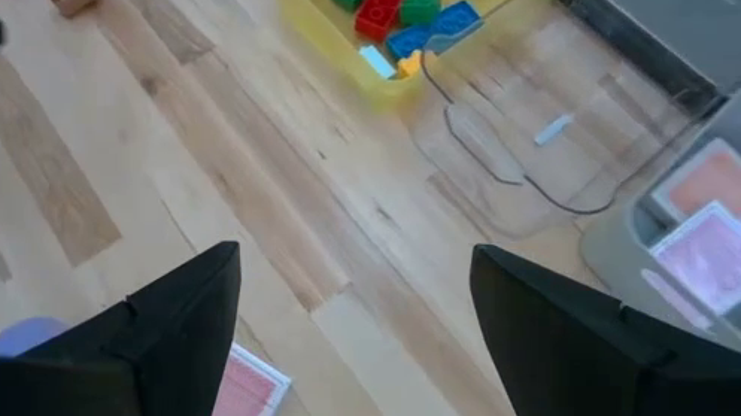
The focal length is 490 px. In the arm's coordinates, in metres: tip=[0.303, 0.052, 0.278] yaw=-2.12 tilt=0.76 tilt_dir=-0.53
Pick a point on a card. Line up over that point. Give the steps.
Card: pixel (714, 257)
Where the gripper would land: (332, 350)
Error right in the picture ≈ 0.294 m
Error up in the picture ≈ 0.064 m
Picture right, in the arm's axes = (cos(yaw), sin(yaw)) = (cos(-2.12), sin(-2.12)) = (-0.522, -0.853)
Picture up, in the arm's axes = (-sin(yaw), cos(yaw)) = (0.853, -0.522)
Move = error right × picture right + error up × picture up = 0.294 × (-0.522, -0.853) + 0.064 × (0.853, -0.522) = (-0.099, -0.284) m
Goal = tip + move = (0.303, 0.052) + (-0.099, -0.284) = (0.204, -0.232) m
Distance to move = √((-0.099)² + (-0.284)²) = 0.301 m
Lined up before the move (within 0.02 m)? 0.301 ≥ 0.02, so no
